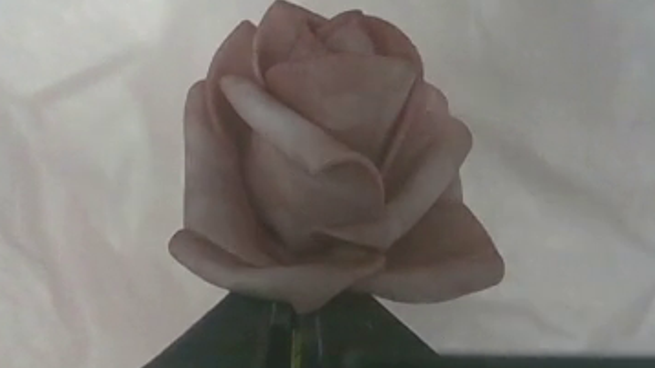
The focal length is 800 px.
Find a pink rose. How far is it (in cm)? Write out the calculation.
Position in the image: (328, 145)
Opposite edges: (184, 145), (457, 174)
Apparent size = √((457 − 184)² + (174 − 145)²) = 275 px
True size ≈ 4.0 cm
Depth = focal length × true size ÷ apparent size = 800 × 4.0 ÷ 275 = 11.6 cm
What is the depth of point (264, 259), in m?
0.11
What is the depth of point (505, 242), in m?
0.25
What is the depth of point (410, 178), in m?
0.11
